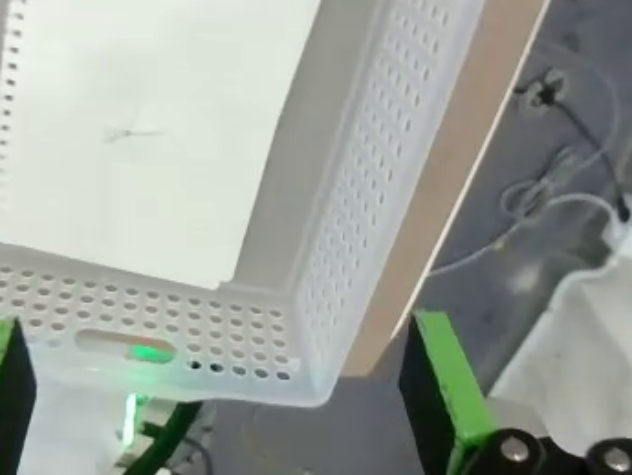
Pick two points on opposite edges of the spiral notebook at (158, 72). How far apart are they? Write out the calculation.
Real size ≈ 14.3 cm
Opposite edges: (4, 37), (284, 101)
Size in pixels = sqrt((284 - 4)^2 + (101 - 37)^2) = 287 px
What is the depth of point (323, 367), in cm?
32.4
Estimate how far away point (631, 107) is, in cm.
135.8
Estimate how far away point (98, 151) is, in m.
0.332
